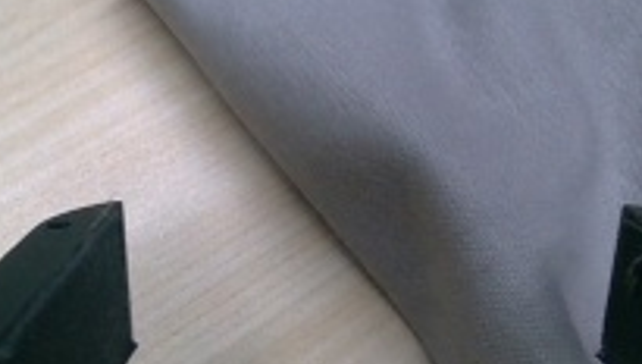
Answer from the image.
Prompt: does the folded grey cloth near (618, 39) sit further than 0.3 m away from the lens
Response: No.

Prompt: Distance of pixel (195, 133) from the lens? No need to be exact.
Response: Roughly 0.14 m.

Prompt: How far back from the lens is pixel (527, 199)? No need to be exact.
Response: Roughly 0.12 m.

Prompt: How far does pixel (405, 227) lie from the point of view of this shot? No need to be exact.
Response: Roughly 0.13 m.

Prompt: pixel (292, 158) further than 0.17 m from cam
Response: No.

Prompt: What's the distance to pixel (580, 290) from the camera position? No need to be exact.
Response: Roughly 0.11 m.

